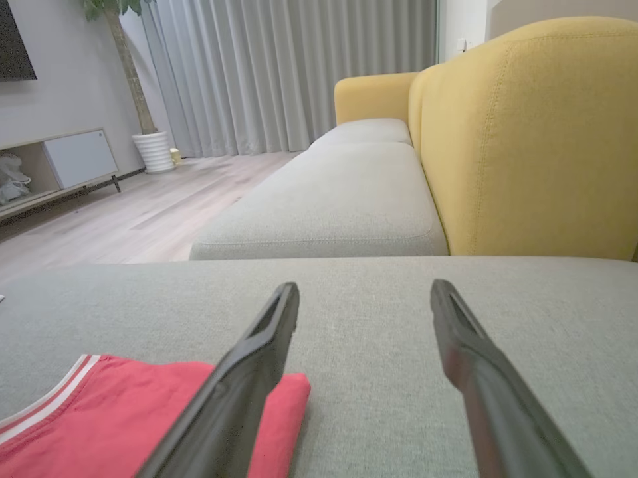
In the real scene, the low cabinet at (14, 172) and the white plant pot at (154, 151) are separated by 4.2 ft, point to point.
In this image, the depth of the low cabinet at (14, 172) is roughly 7.7 ft.
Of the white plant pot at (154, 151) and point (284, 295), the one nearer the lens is point (284, 295).
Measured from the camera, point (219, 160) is 12.8 ft away.
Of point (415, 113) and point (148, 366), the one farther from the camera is point (415, 113).
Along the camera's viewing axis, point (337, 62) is 11.6 ft out.
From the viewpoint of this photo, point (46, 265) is 5.4 ft away.
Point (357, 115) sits 9.3 ft from the camera.
